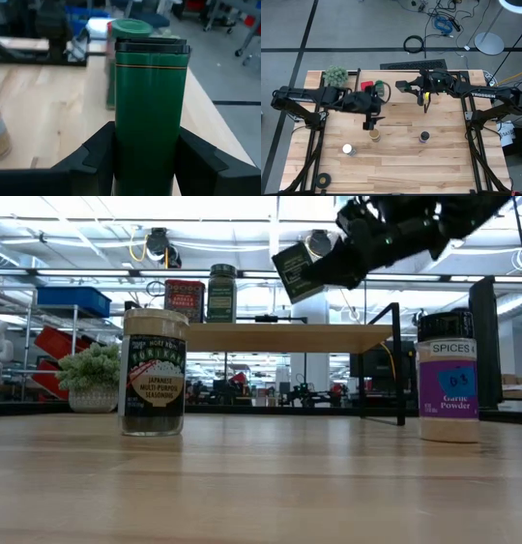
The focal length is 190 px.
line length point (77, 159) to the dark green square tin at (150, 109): 3.6 cm
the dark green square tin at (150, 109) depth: 8.1 cm
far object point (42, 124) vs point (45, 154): point (42, 124)
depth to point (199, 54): 299.7 cm
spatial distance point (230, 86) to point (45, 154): 247.1 cm
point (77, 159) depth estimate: 6.3 cm
